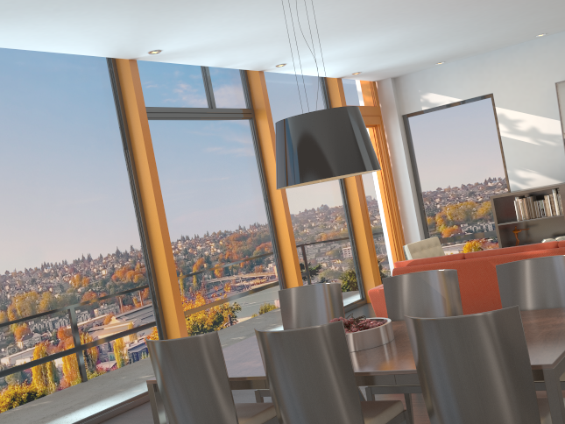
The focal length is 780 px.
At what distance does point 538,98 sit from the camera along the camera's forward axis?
1082 centimetres

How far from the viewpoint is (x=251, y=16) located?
259 inches

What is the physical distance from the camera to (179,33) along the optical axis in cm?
669

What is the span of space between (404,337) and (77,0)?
3146mm

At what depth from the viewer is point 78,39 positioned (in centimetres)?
625

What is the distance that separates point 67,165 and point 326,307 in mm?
2866

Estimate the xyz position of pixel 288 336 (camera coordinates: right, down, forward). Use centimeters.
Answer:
(3, 55, 340)

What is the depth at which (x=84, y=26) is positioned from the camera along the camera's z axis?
233 inches

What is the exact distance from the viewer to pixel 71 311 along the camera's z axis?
646 cm

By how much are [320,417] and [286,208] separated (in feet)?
19.1

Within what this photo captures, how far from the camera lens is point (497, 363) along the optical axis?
2.98 meters

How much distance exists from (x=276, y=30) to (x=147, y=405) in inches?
143

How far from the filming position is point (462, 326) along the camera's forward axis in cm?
298

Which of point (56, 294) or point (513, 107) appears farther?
point (513, 107)

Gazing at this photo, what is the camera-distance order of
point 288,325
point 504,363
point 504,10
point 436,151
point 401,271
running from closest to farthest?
point 504,363, point 288,325, point 401,271, point 504,10, point 436,151

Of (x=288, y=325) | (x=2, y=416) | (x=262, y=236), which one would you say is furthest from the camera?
(x=262, y=236)

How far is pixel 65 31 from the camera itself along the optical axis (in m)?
5.93

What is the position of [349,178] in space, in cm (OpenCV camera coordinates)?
(92, -47, 1084)

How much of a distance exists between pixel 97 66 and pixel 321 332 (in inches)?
183

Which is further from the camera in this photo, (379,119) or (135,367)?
(379,119)

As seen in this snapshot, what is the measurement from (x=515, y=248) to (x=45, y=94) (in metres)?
4.14

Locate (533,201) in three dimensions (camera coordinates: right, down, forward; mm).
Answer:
(3320, -131, 10462)

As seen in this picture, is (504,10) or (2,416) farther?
(504,10)
